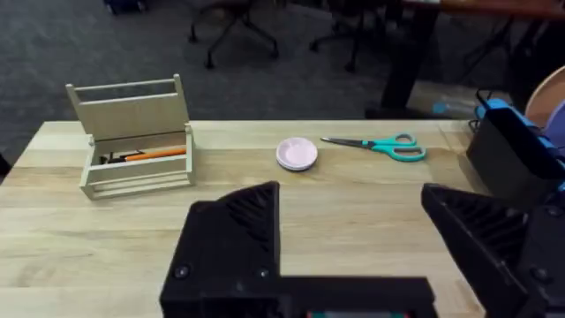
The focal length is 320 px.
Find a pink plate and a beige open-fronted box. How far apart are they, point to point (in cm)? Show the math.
Pink plate: pixel (297, 151), depth ≈ 64.5 cm
Beige open-fronted box: pixel (134, 124), depth ≈ 60.3 cm
Offset across the image ≈ 31.1 cm
Depth offset = 64.5 - 60.3 = 4.2 cm
Total distance = √(offset across the image² + depth offset²) = √(31.1² + 4.2²) = 31.4 cm
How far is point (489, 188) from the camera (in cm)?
54.7
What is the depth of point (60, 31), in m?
2.81
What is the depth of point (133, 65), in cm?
245.3
